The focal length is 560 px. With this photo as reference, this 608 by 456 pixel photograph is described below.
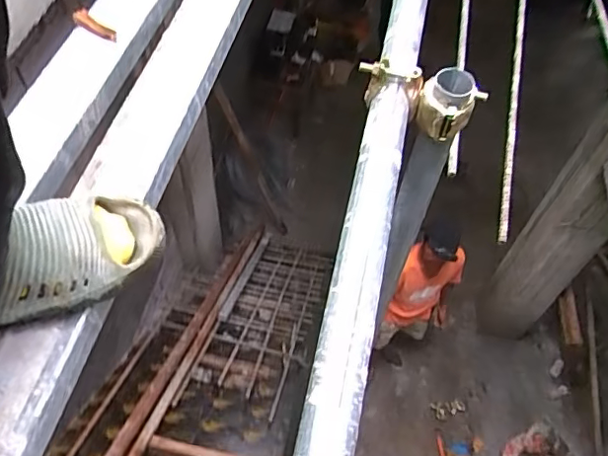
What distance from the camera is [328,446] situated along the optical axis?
43.3cm

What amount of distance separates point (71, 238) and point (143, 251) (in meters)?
0.06

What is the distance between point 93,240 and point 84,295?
0.05m

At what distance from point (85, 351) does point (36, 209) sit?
0.14 meters

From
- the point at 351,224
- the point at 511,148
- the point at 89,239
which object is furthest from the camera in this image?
the point at 511,148

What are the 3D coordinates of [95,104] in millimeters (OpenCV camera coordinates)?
(-254, -151, 677)

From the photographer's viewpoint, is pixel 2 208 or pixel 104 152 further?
pixel 104 152

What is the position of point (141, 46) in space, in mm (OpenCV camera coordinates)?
(-221, -246, 757)

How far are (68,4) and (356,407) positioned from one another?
6.613ft

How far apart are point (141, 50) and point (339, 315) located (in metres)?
0.48

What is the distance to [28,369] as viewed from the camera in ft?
1.55

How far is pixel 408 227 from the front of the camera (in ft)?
2.84

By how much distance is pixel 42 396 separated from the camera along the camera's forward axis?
461 mm

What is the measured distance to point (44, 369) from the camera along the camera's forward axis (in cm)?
47.3

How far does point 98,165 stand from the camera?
0.60m

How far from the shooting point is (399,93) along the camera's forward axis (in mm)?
662

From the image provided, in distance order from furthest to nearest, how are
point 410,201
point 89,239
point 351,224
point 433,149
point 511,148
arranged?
point 511,148, point 410,201, point 433,149, point 351,224, point 89,239

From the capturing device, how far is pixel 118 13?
847 mm

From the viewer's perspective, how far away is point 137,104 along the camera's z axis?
710 mm

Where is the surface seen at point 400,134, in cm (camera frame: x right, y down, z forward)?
(11.0, -10.6, 63.5)

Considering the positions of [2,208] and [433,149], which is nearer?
[2,208]

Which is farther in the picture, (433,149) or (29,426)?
(433,149)

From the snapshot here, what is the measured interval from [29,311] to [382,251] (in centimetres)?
32.2
